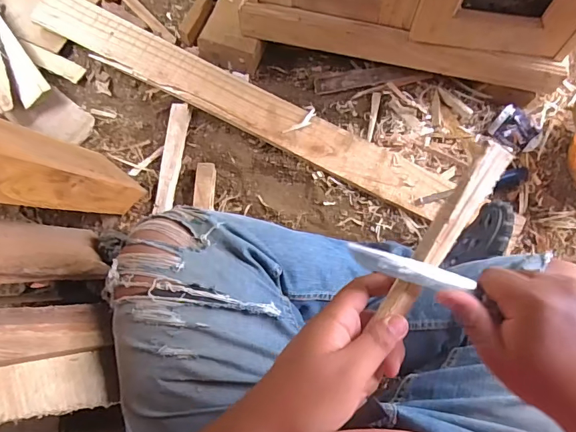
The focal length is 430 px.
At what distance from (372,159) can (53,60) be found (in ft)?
2.214

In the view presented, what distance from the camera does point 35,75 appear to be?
0.902 m

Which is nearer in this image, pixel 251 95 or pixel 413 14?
pixel 413 14

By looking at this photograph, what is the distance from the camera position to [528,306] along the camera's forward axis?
0.287 meters

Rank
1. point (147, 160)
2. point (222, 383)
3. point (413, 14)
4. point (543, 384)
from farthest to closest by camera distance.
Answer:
1. point (147, 160)
2. point (413, 14)
3. point (222, 383)
4. point (543, 384)

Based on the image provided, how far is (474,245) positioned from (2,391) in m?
0.654

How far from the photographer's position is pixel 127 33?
0.926m

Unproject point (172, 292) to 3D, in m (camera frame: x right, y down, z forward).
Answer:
(-0.127, 0.086, 0.481)

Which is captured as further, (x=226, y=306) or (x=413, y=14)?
(x=413, y=14)

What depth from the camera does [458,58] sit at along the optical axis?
82.9 cm

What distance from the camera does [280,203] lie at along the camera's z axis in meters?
0.847

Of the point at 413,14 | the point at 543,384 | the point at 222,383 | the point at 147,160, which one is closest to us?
the point at 543,384

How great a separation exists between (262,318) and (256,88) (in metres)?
0.554

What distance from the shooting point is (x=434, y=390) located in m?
0.494

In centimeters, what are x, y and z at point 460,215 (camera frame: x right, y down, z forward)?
(13.6, 0.0, 33.1)

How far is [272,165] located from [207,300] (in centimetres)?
43.8

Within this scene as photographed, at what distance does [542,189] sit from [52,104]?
98.1cm

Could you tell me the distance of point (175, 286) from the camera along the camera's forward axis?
483 millimetres

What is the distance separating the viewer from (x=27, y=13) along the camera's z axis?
97.3 centimetres

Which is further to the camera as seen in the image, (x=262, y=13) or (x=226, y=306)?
(x=262, y=13)

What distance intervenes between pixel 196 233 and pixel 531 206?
65.9cm

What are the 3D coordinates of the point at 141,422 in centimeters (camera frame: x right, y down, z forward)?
(-15.5, 22.1, 45.8)

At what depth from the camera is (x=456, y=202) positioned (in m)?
0.330
